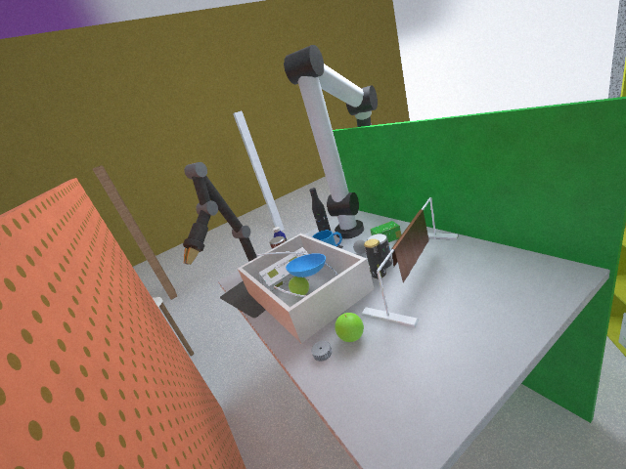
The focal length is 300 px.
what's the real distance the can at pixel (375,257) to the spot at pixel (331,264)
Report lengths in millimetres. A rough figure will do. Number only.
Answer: 201
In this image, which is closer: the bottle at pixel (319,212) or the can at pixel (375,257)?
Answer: can
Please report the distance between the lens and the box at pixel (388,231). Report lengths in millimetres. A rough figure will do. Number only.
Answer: 1219
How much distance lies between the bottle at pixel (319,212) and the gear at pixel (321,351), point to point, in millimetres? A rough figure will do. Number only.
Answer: 758
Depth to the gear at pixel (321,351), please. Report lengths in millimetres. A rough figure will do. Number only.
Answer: 798
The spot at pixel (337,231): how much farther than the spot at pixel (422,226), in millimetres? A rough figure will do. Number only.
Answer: 368
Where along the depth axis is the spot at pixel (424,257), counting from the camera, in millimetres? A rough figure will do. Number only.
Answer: 1077
